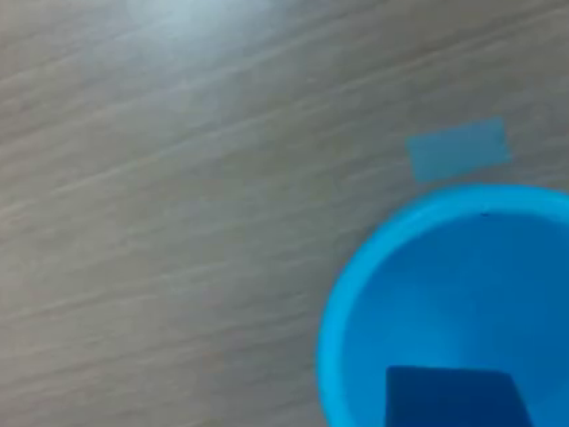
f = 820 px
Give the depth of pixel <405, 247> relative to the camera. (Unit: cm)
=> 28.8 cm
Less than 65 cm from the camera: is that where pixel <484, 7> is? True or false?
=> true
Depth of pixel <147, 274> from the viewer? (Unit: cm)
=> 31.0 cm
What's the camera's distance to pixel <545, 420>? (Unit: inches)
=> 10.7 in
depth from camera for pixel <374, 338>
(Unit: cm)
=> 28.2 cm
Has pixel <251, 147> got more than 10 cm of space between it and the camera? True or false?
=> true
